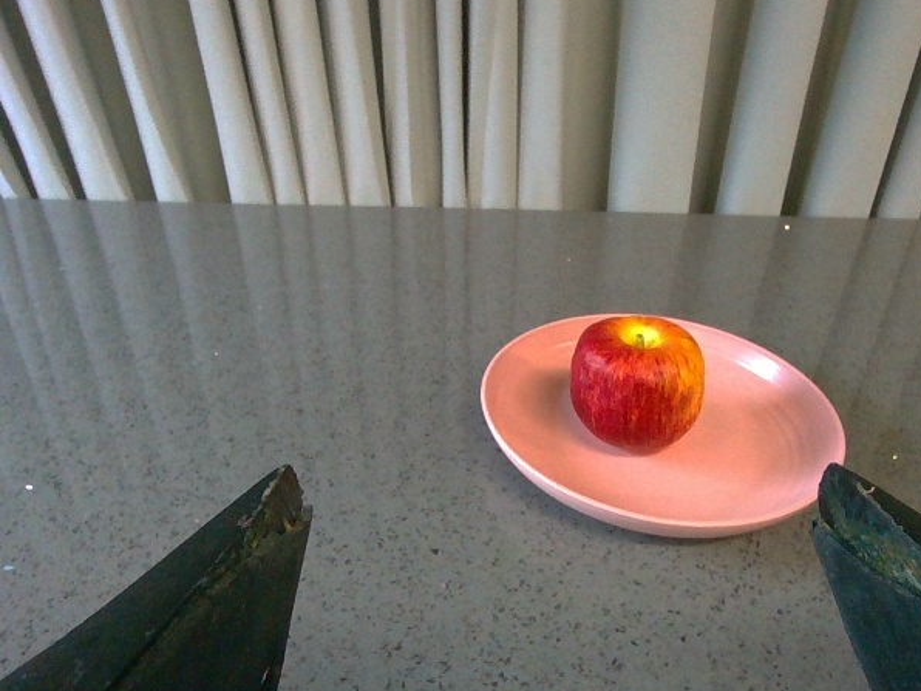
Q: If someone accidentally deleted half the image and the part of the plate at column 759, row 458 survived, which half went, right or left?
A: Left.
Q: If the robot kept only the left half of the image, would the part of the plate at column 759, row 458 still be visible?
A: No.
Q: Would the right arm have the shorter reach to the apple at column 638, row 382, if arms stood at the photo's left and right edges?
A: Yes.
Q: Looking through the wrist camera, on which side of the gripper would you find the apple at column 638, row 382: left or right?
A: Right.
